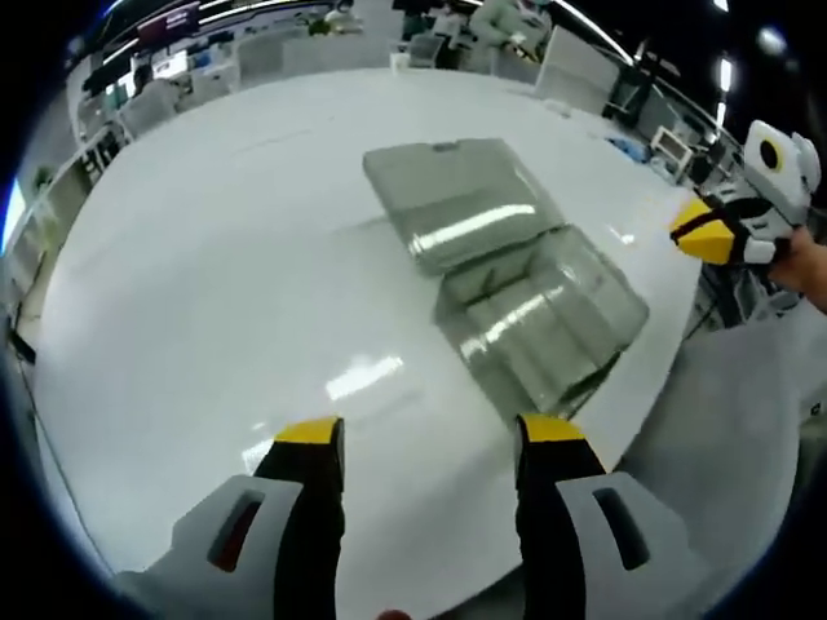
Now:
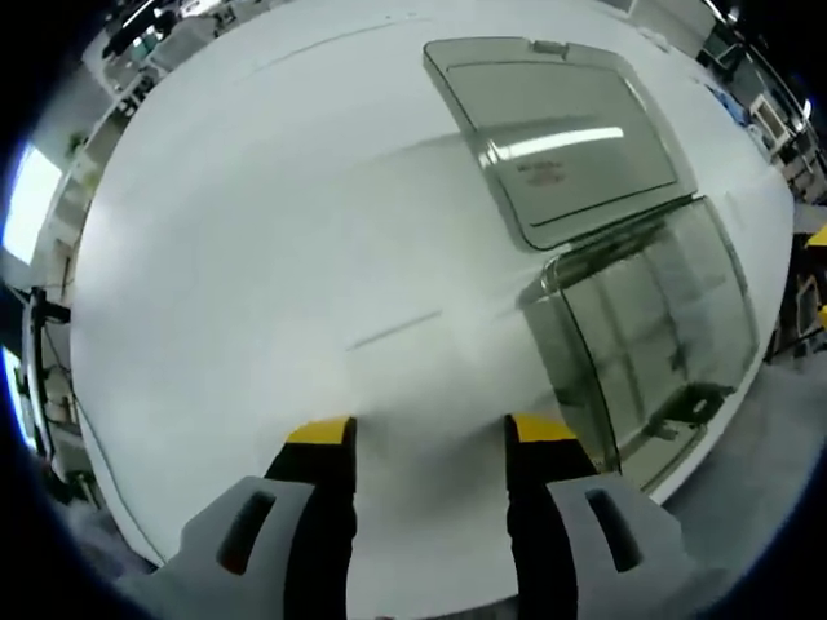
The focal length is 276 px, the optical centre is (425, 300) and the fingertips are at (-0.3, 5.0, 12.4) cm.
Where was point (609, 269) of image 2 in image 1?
[501, 293]
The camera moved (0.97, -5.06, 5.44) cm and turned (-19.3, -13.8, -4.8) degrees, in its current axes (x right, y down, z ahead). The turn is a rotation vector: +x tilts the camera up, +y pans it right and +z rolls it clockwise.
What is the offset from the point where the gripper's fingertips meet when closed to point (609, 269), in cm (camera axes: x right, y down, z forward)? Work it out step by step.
Same point in image 1: (501, 293)
Lens distortion: too large to triangulate
Depth by eye ≈ 13.8 cm
Right of the camera ≈ 11.0 cm
Down from the camera ≈ -1.9 cm
From the fingertips = (right, down, depth) - fingertips = (11.0, -1.9, 13.8) - (-0.3, 5.0, 12.4) = (11.3, -6.9, 1.4) cm
Between the fingers? no
